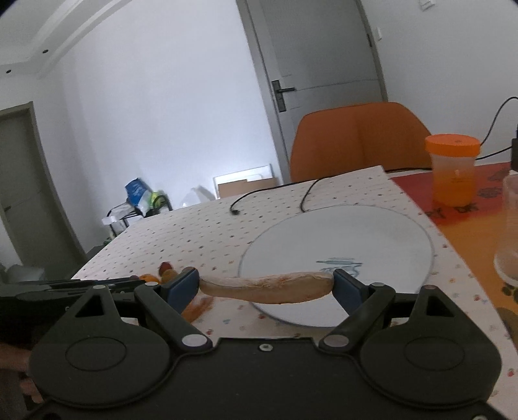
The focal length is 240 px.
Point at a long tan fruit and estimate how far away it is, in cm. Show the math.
Location: (295, 288)
Edges: (266, 276), (267, 303)
Apparent span = √((267 - 266)² + (303 - 276)²) = 27 px
True span ≈ 1.5 cm
Depth = focal length · true span / apparent span = 240 · 1.5 / 27 = 13.3 cm
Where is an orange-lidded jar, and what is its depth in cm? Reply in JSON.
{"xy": [454, 153], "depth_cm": 27.3}
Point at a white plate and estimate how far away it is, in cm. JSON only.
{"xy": [376, 244], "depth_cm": 27.1}
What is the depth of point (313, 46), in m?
1.352
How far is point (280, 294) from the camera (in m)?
0.128
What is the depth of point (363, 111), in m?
0.690
